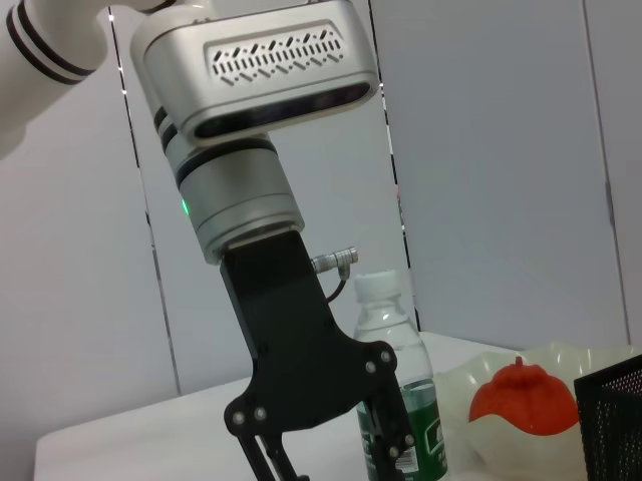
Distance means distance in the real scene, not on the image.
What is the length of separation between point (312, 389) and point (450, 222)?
2.187ft

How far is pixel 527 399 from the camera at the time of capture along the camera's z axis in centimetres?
49.6

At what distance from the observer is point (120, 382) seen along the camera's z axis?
859 millimetres

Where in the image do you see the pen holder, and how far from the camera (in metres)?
(613, 422), 0.326 metres

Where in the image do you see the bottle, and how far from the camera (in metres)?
(427, 429), 0.380 metres

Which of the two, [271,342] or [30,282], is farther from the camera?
[30,282]

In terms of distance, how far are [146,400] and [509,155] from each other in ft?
1.96

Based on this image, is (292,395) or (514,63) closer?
(292,395)

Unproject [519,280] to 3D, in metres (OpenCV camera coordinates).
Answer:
(0.249, 0.050, 0.794)

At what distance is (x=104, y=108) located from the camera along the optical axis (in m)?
0.85

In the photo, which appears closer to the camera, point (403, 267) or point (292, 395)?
point (292, 395)

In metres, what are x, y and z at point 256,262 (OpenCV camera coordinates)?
(-0.033, 0.009, 0.278)

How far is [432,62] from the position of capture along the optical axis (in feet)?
2.87

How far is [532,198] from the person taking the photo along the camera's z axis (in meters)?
0.75

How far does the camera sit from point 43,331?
80.7 centimetres

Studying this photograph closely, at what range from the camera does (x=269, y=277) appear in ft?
0.91

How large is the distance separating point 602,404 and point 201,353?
2.203 ft

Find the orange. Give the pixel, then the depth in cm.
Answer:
(517,391), 50.3 cm

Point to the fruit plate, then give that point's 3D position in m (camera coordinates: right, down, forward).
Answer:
[464,389], at (0.129, 0.139, 0.574)

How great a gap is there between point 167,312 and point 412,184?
0.43m

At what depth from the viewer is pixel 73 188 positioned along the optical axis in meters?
0.83
